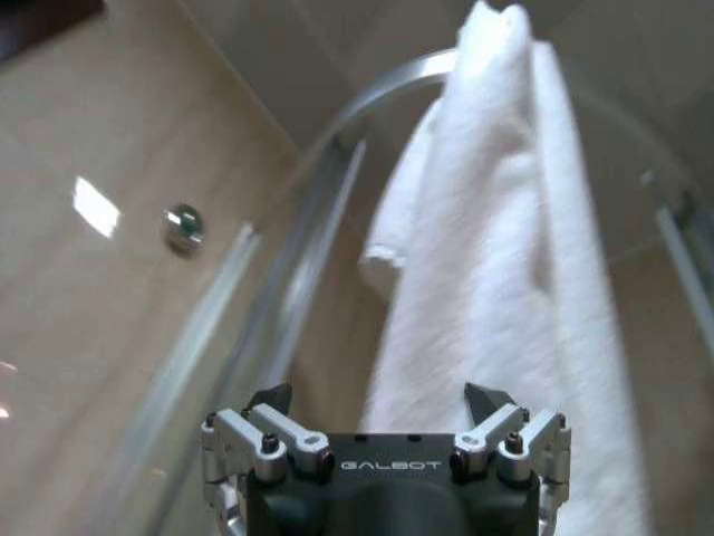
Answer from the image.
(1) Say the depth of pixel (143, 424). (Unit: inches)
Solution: About 26.5 inches
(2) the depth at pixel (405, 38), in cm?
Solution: About 96.7 centimetres
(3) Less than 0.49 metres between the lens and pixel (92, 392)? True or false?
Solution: False
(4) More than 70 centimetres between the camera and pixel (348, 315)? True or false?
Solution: True
